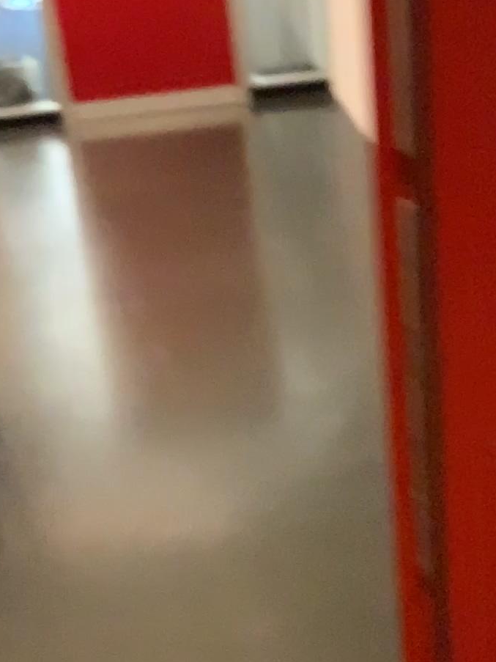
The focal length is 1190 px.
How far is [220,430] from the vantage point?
10.4 ft

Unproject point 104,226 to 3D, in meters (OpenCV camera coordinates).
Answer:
(-0.58, -0.41, 4.88)

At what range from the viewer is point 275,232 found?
473cm

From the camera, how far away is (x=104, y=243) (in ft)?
15.4

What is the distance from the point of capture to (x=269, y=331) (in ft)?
12.3

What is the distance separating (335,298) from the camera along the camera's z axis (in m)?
3.96

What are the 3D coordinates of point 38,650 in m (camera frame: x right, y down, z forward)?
(-0.43, 0.65, 2.39)

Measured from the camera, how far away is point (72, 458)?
10.3ft

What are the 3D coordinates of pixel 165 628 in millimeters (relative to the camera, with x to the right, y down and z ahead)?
(-172, 612, 2411)

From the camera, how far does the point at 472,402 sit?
90 centimetres

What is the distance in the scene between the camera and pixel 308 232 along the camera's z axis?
4703 millimetres

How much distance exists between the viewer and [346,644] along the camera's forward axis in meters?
2.28
